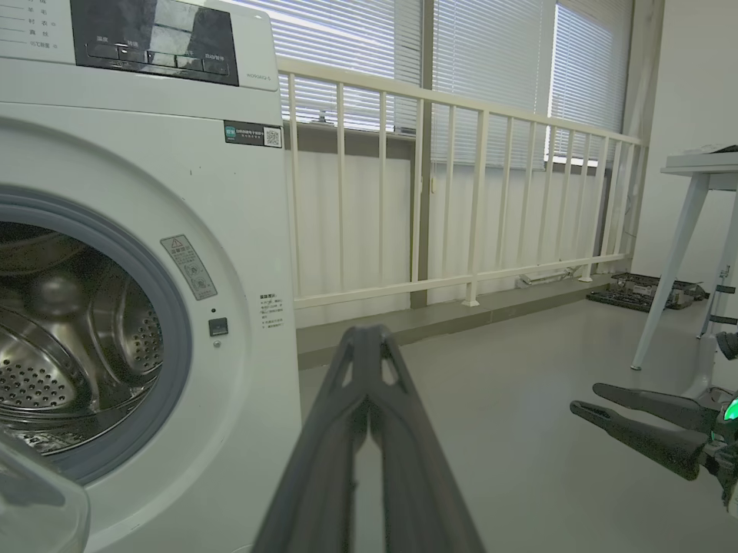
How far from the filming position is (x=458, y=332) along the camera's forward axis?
5.683 feet

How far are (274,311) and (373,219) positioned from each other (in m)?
1.137

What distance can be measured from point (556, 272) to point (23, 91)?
2.389 metres

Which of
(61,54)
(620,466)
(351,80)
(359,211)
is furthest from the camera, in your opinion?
(359,211)

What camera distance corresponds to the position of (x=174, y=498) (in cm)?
46.5

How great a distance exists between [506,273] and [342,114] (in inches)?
44.64

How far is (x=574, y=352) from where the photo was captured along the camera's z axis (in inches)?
58.55

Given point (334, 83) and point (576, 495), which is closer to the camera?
point (576, 495)

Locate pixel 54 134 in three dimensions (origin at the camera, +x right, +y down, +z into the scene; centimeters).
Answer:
(-28.9, -13.0, 34.4)

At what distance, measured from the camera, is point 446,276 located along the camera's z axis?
70.03 inches

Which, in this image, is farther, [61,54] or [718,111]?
[718,111]

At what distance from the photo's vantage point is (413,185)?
1.659m

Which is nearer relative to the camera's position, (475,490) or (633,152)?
(475,490)

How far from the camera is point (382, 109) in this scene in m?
1.361

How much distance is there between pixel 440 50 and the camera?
5.281 ft

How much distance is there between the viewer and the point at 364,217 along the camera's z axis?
5.098 feet

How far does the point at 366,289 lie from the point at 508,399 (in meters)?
0.679

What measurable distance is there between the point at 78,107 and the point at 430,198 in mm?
1470

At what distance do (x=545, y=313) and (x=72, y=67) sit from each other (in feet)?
6.704

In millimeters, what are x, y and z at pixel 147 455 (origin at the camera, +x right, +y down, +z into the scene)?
(-262, 213, 457)

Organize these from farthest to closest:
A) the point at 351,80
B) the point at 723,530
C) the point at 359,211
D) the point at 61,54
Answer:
the point at 359,211
the point at 351,80
the point at 723,530
the point at 61,54

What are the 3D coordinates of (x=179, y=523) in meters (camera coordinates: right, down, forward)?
(-0.233, 0.305, 0.473)

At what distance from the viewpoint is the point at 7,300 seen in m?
0.578
